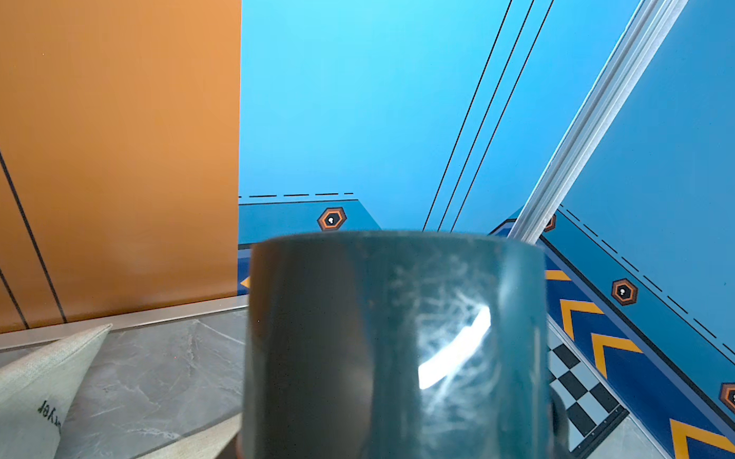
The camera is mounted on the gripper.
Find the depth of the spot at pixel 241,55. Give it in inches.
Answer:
~14.7 inches.
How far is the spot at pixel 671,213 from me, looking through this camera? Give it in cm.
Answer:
~53.4 centimeters.
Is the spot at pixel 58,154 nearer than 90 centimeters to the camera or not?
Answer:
Yes.
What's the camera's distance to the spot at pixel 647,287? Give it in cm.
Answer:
~56.8 centimeters.
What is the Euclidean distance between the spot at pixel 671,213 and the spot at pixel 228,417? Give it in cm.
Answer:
~69.6 centimeters.
